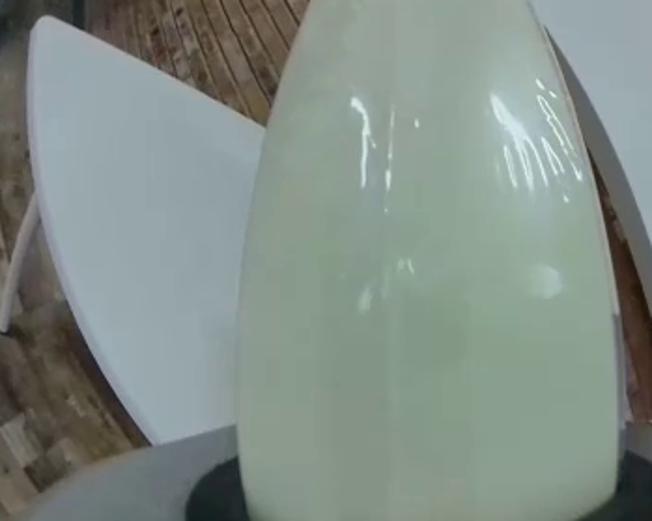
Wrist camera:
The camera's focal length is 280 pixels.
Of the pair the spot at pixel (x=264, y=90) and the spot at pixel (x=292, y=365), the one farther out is the spot at pixel (x=264, y=90).
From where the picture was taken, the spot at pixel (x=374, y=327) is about 63 millimeters away.
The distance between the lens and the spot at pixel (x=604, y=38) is 330 millimeters.
